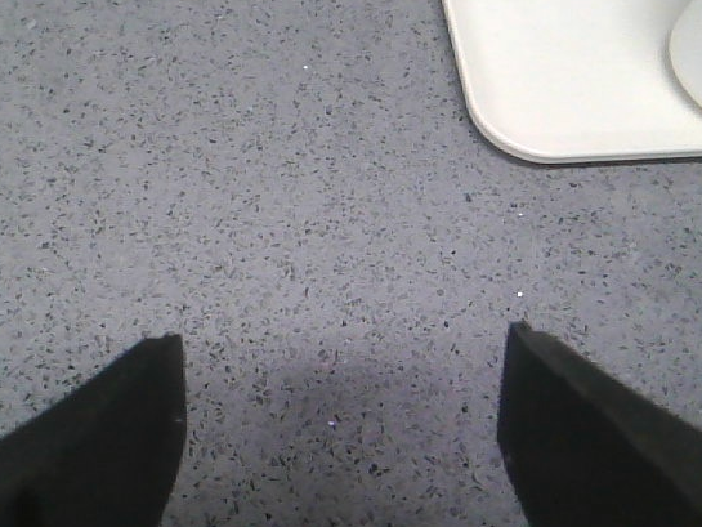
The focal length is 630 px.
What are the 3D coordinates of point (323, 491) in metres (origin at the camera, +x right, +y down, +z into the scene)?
(-0.009, 0.078, 0.221)

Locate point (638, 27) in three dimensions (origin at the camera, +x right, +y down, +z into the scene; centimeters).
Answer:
(15.0, -12.3, 32.7)

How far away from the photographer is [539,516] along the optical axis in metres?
0.103

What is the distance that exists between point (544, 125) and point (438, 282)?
0.098m

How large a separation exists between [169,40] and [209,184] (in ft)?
0.267

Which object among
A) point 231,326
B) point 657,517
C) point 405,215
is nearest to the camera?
point 657,517

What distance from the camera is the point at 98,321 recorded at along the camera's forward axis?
0.236 meters

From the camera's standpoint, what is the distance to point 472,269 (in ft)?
0.859

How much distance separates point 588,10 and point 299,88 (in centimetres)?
16.2

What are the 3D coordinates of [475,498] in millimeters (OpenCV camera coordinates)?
(43, 81, 226)

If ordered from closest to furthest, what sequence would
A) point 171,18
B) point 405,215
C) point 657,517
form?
point 657,517 < point 405,215 < point 171,18

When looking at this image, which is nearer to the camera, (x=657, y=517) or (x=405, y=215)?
(x=657, y=517)

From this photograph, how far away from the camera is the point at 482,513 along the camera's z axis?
0.737 ft

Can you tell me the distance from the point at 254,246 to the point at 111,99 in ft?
0.314

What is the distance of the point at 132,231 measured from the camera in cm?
25.2

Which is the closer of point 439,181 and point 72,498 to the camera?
point 72,498

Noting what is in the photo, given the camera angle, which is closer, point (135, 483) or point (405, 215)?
point (135, 483)

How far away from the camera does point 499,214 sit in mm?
274

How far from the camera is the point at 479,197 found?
0.276 meters

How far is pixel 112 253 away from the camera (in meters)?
0.247

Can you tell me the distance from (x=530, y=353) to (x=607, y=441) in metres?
0.024

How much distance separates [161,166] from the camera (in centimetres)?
26.5

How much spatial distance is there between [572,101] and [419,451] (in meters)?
0.182
